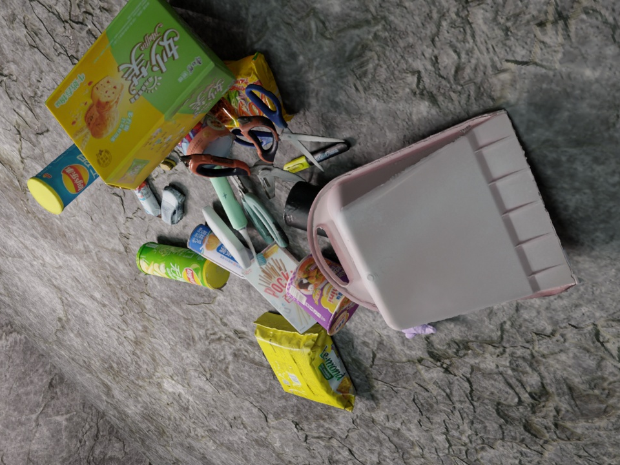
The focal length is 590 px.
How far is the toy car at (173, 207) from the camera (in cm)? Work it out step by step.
Edges: (173, 186), (170, 225)
Real size across the view: about 7.2 cm
Size in the image = sqrt((173 - 170)^2 + (225 - 186)^2) = 39 px
Distance = focal length * real size / size in the image = 590 * 7.2 / 39 = 108.9 cm
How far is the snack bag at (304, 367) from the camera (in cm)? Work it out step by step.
Edges: (254, 322), (352, 409)
Real size across the view: about 26.6 cm
Size in the image = sqrt((352 - 254)^2 + (409 - 322)^2) = 131 px
Distance = focal length * real size / size in the image = 590 * 26.6 / 131 = 119.8 cm
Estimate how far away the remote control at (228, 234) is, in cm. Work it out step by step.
Edges: (204, 207), (250, 265)
Real size across the view: about 12.9 cm
Size in the image = sqrt((250 - 204)^2 + (265 - 207)^2) = 74 px
Distance = focal length * real size / size in the image = 590 * 12.9 / 74 = 102.9 cm
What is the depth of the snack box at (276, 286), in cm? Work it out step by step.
Edges: (254, 259), (316, 323)
Real size across the view: about 15.5 cm
Size in the image = sqrt((316 - 254)^2 + (323 - 259)^2) = 89 px
Distance = focal length * real size / size in the image = 590 * 15.5 / 89 = 102.8 cm
